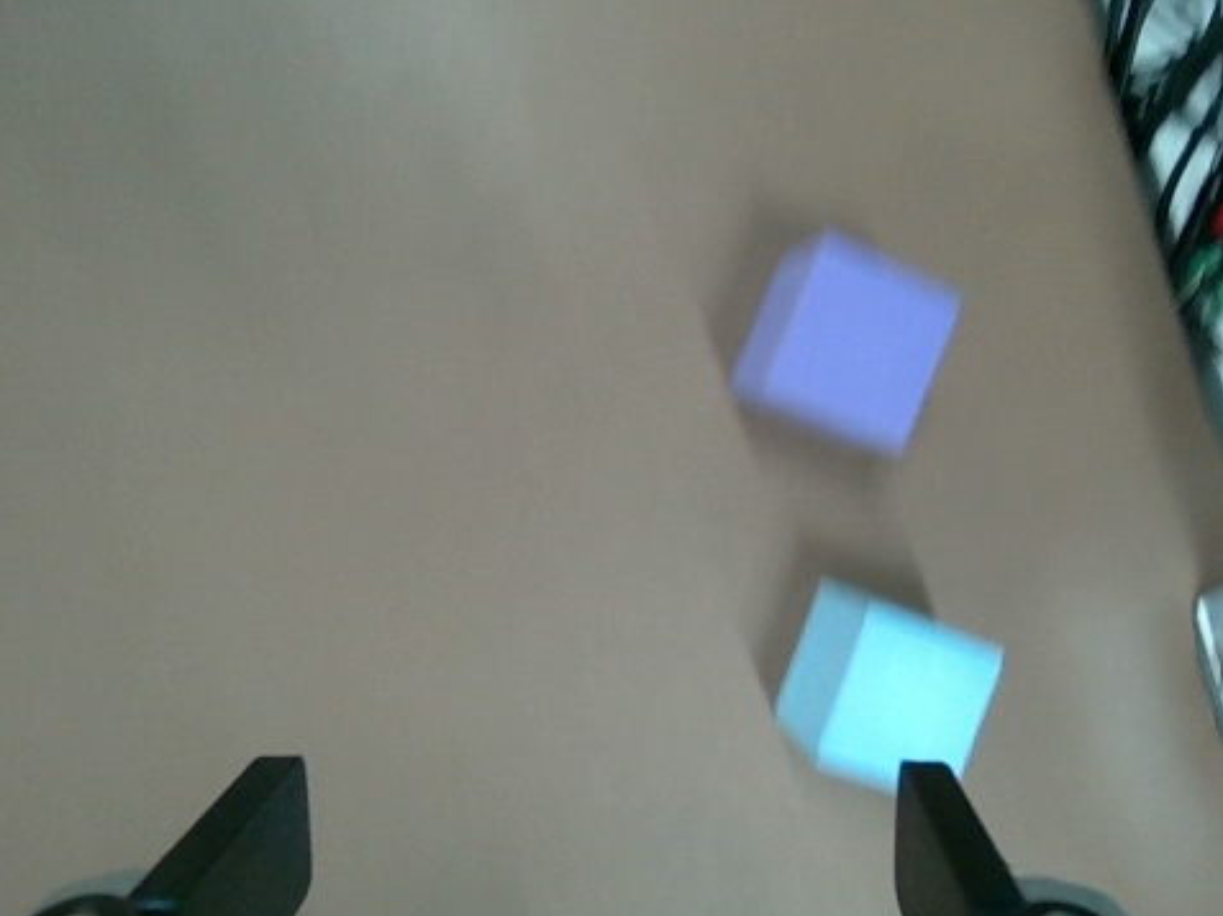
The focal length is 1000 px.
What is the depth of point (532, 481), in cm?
41.4
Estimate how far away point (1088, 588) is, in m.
0.455
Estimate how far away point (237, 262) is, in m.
0.394
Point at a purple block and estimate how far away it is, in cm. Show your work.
Position in the image: (852, 327)
Opposite edges: (813, 426), (882, 255)
Size in pixels = √((882 - 813)² + (426 - 255)²) = 184 px
Physical size ≈ 6.9 cm
Distance = focal length × physical size / size in pixels = 1000 × 6.9 / 184 = 37.5 cm
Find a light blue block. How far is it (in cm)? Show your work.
Position in the image: (888, 686)
Opposite edges: (792, 662), (977, 732)
Size in pixels = √((977 - 792)² + (732 - 662)²) = 198 px
Physical size ≈ 7.9 cm
Distance = focal length × physical size / size in pixels = 1000 × 7.9 / 198 = 39.9 cm
